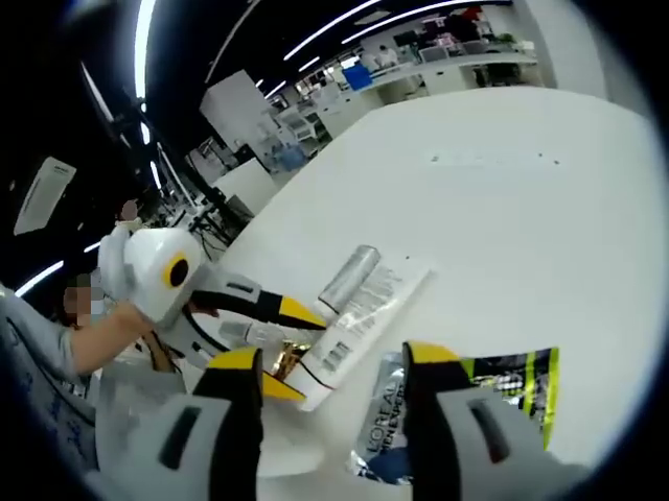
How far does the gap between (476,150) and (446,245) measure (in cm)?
22.0

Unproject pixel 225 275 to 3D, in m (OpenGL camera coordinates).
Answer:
(-0.102, -0.024, -0.192)

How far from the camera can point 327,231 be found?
1.174ft

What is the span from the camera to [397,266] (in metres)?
0.223

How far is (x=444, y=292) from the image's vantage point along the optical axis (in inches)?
7.20

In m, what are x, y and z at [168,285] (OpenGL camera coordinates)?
(-0.117, -0.026, -0.123)

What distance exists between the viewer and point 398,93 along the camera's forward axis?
2.340m

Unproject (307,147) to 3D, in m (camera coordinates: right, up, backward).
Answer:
(-0.393, 1.631, -3.235)

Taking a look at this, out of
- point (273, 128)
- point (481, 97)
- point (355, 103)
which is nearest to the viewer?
point (481, 97)

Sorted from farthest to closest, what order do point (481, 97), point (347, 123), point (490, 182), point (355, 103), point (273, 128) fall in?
point (273, 128) > point (347, 123) > point (355, 103) > point (481, 97) > point (490, 182)

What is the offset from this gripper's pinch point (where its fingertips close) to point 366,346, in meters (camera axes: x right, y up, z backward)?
(0.018, -0.028, -0.048)

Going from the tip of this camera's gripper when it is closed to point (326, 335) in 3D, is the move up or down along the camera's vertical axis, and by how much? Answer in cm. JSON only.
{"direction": "down", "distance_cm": 2.3}

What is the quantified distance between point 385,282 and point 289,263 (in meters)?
0.195

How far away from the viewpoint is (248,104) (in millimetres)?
3440

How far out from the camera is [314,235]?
1.220 feet

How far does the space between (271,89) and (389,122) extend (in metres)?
5.046

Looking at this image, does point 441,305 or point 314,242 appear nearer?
point 441,305

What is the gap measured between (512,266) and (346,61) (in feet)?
17.155

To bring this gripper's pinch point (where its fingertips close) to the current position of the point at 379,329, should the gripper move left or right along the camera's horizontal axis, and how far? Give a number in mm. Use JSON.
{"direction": "right", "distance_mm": 31}

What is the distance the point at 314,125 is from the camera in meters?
2.854

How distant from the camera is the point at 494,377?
4.20 inches

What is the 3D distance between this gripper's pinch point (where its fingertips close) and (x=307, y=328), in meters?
0.080

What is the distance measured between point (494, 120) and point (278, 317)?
54.8 cm

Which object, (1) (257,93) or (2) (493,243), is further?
(1) (257,93)

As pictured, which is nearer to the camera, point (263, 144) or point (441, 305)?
point (441, 305)

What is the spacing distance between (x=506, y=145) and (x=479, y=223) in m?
0.205

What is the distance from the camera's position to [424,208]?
0.271m
